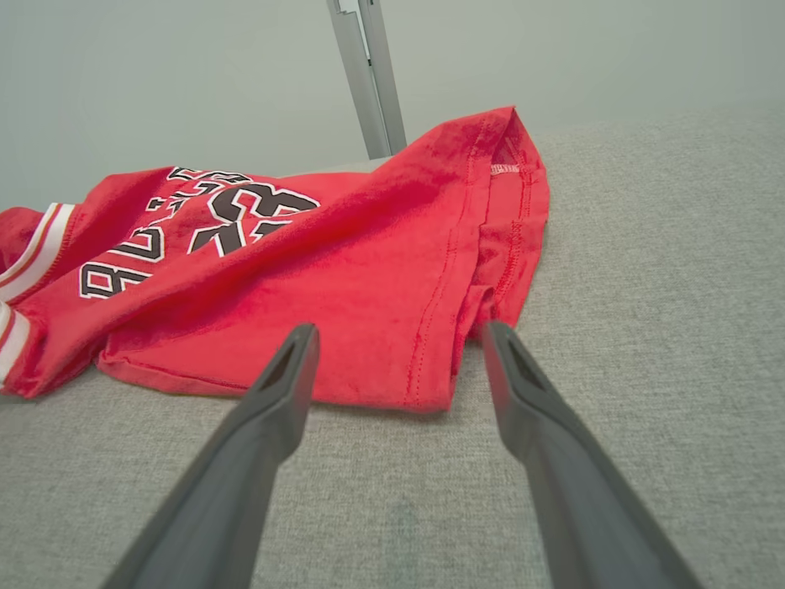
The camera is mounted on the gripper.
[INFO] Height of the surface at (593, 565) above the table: 84 mm
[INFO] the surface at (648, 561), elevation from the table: 84 mm
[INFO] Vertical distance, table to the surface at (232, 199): 33 mm
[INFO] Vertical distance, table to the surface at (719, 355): 0 mm
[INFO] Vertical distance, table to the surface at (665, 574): 84 mm
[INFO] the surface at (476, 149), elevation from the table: 20 mm
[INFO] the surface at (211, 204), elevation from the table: 36 mm
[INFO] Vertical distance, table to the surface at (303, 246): 23 mm
